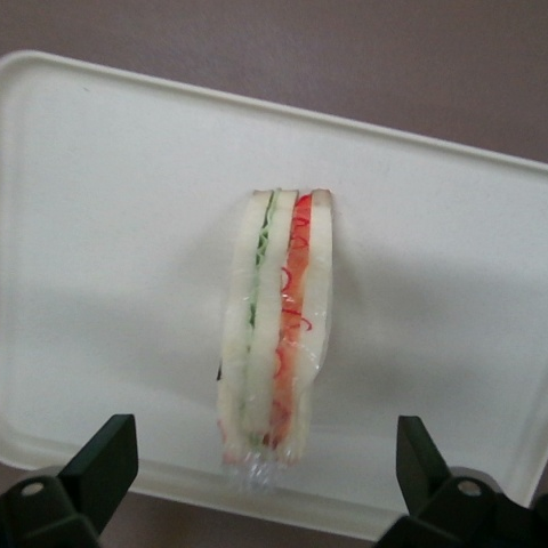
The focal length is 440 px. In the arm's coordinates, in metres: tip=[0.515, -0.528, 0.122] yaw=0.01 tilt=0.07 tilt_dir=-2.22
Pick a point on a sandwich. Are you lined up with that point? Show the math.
Sandwich: at (275, 348)
Going straight down, the gripper lands at: (277, 387)
Offset right in the image ≈ -0.002 m
Offset up in the image ≈ 0.012 m
Image right, in the arm's axes = (cos(yaw), sin(yaw)) = (cos(0.01), sin(0.01)) = (1.000, 0.010)
Image up, in the arm's axes = (-sin(yaw), cos(yaw)) = (-0.010, 1.000)
Move = offset right * image right + offset up * image up = -0.002 * (1.000, 0.010) + 0.012 * (-0.010, 1.000) = (-0.002, 0.012) m
New position = tip + move = (0.515, -0.528) + (-0.002, 0.012) = (0.513, -0.516) m
Distance to move = sqrt((-0.002)^2 + 0.012^2) = 0.012 m
Lined up (within 0.02 m)? 0.012 < 0.02, so yes
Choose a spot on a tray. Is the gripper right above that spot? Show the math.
Tray: at (83, 206)
Going straight down, the gripper lands at: (277, 387)
Offset right in the image ≈ -0.124 m
Offset up in the image ≈ 0.073 m
Image right, in the arm's axes = (cos(yaw), sin(yaw)) = (cos(0.01), sin(0.01)) = (1.000, 0.010)
Image up, in the arm's axes = (-sin(yaw), cos(yaw)) = (-0.010, 1.000)
Move = offset right * image right + offset up * image up = -0.124 * (1.000, 0.010) + 0.073 * (-0.010, 1.000) = (-0.125, 0.072) m
New position = tip + move = (0.515, -0.528) + (-0.125, 0.072) = (0.390, -0.456) m
Distance to move = sqrt((-0.125)^2 + 0.072^2) = 0.144 m
Lined up (within 0.02 m)? 0.144 >= 0.02, so no
